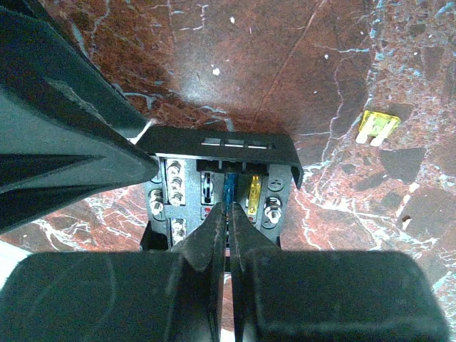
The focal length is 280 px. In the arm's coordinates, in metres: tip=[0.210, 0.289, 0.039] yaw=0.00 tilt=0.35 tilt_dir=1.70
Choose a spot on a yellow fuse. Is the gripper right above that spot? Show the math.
Yellow fuse: at (255, 187)
Where the gripper would land: (223, 176)
Error right in the picture: about 0.019 m
Error up in the picture: about 0.011 m (as if seen from straight overhead; perspective puts the point's pixel below the landing spot)
Picture right, in the arm's axes = (cos(yaw), sin(yaw)) = (cos(0.00), sin(0.00)) = (1.000, 0.000)
Picture up, in the arm's axes = (-sin(yaw), cos(yaw)) = (0.000, 1.000)
Move = error right * picture right + error up * picture up = 0.019 * (1.000, 0.000) + 0.011 * (0.000, 1.000) = (0.019, 0.011) m
Goal = tip + move = (0.210, 0.289) + (0.019, 0.011) = (0.229, 0.300) m
Length of the move = sqrt(0.019^2 + 0.011^2) = 0.022 m
Lined up (within 0.02 m)? 0.022 >= 0.02, so no
